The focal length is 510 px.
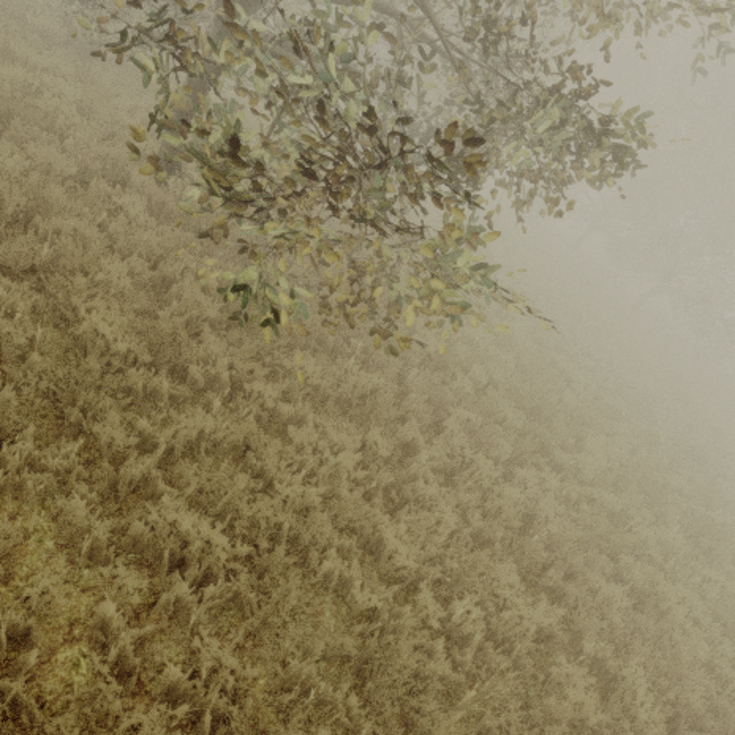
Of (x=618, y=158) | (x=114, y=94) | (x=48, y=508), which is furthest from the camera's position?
(x=114, y=94)

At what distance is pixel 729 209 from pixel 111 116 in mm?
23588

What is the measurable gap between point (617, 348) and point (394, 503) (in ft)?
46.4

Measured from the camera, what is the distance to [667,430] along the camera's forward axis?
13.6 metres

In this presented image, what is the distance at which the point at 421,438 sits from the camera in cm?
727

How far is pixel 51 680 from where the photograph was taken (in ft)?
11.6

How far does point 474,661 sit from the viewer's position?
5.19 meters

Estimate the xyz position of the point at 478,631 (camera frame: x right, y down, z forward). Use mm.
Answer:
(1122, 2607, 5189)

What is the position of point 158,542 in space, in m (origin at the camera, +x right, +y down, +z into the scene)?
(-1.67, 1.40, 4.31)

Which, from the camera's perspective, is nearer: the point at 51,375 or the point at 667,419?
the point at 51,375

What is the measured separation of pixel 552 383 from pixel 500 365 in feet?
4.93

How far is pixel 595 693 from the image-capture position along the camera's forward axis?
5.55 metres

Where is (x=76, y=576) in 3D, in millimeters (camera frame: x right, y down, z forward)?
(-2104, 1501, 3940)

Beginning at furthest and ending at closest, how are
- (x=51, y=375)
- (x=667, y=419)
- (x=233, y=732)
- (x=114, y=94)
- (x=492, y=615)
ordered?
(x=667, y=419) → (x=114, y=94) → (x=492, y=615) → (x=51, y=375) → (x=233, y=732)

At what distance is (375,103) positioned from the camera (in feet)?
64.6

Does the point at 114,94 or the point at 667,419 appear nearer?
the point at 114,94

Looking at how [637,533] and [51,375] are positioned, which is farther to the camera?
[637,533]

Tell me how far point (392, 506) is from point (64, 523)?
3476 mm

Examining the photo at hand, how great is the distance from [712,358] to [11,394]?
29328 mm

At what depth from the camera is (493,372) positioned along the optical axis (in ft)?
33.3

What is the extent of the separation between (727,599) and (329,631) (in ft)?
23.8

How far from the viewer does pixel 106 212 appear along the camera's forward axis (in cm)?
776

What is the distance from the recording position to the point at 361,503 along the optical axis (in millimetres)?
5690
